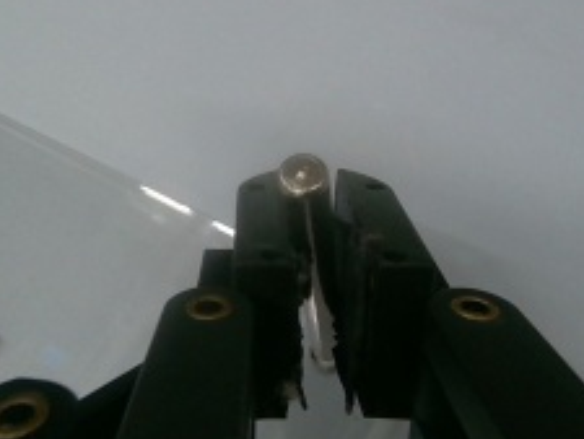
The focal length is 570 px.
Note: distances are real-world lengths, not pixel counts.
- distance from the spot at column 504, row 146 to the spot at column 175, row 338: 0.11 m
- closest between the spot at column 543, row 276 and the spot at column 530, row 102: the spot at column 543, row 276
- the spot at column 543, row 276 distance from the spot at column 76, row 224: 0.12 m
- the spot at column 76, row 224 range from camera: 0.15 m
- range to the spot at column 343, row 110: 0.16 m
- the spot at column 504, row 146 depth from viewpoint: 0.15 m
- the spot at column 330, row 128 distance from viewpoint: 0.16 m
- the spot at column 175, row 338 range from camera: 0.07 m
